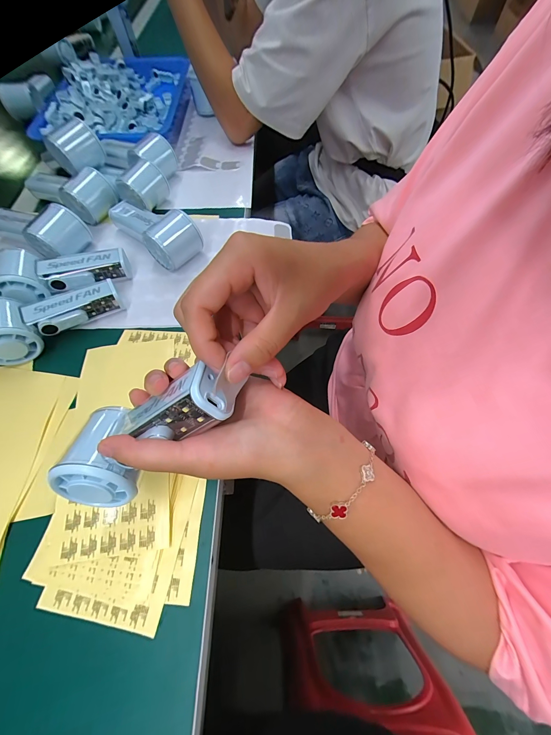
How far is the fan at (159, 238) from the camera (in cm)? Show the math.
Endpoints: (120, 201), (189, 261)
Real size ≈ 12.7 cm
Apparent size = sqrt((189 - 120)^2 + (261 - 201)^2) = 91 px
Focal length ≈ 270 px
Distance = focal length * real size / apparent size = 270 * 12.7 / 91 = 37.7 cm
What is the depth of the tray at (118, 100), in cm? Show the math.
Endpoints: (31, 121), (181, 124)
Real size ≈ 31.1 cm
Apparent size = sqrt((181 - 31)^2 + (124 - 121)^2) = 150 px
Distance = focal length * real size / apparent size = 270 * 31.1 / 150 = 56.0 cm
